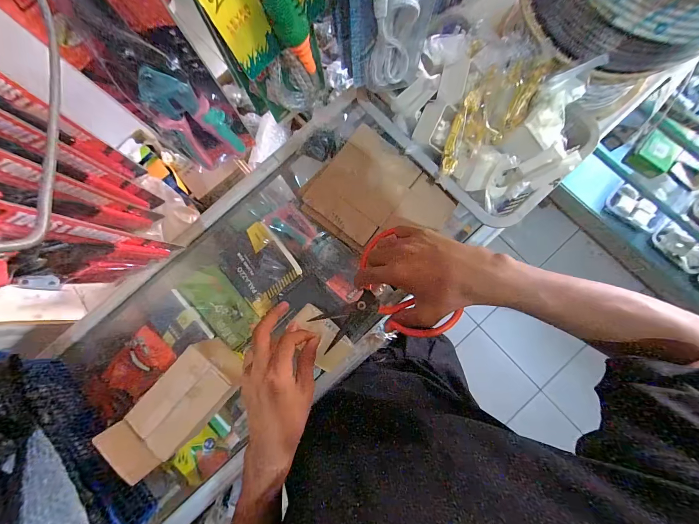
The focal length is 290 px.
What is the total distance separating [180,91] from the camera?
11.71 inches

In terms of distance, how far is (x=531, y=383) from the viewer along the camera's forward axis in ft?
4.744

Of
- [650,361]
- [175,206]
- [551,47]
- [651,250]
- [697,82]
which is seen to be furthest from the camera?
[651,250]

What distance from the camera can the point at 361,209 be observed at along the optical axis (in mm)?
481

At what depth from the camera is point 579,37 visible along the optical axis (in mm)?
385

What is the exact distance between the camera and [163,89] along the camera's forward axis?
11.59 inches

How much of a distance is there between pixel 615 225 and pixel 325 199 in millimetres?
1565

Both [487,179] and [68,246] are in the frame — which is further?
[487,179]

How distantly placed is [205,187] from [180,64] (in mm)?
424

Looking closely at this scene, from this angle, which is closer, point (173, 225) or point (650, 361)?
point (650, 361)

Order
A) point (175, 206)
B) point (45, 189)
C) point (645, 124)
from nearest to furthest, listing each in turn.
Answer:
1. point (45, 189)
2. point (175, 206)
3. point (645, 124)

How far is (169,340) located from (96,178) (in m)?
0.456

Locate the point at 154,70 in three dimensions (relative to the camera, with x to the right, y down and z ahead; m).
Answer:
(-0.180, -0.177, 0.272)

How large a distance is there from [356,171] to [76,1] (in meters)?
0.342

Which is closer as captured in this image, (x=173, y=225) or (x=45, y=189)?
(x=45, y=189)

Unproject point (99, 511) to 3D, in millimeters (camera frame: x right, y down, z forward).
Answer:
(-311, 310, 365)

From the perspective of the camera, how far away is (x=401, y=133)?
455mm

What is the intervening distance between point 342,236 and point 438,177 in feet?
0.566

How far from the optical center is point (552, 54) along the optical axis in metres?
0.396

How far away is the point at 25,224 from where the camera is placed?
0.201 metres

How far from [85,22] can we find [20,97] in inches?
3.26

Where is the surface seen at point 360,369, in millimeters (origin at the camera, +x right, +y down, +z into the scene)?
(17, 172, 469)

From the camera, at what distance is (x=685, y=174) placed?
3.340 feet
